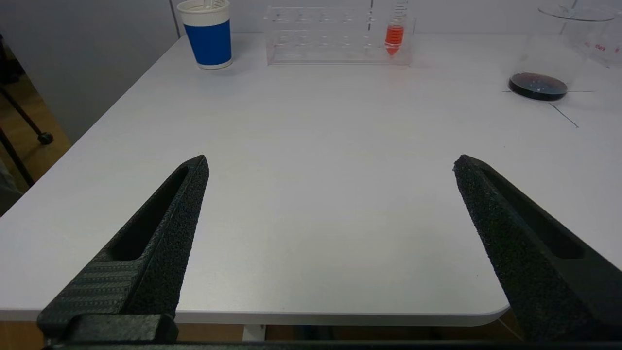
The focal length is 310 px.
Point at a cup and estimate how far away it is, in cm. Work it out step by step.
Position in the image: (204, 18)
Endpoints: (187, 35), (229, 33)
Apparent size = sqrt((229 - 187)^2 + (35 - 33)^2) = 42 px
Actual size: about 6.4 cm
Distance = focal length * actual size / apparent size = 310 * 6.4 / 42 = 47.2 cm
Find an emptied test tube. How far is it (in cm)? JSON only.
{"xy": [394, 39], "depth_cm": 50.5}
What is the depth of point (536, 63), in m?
0.414
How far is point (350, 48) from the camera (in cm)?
52.5
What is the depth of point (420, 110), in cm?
41.1
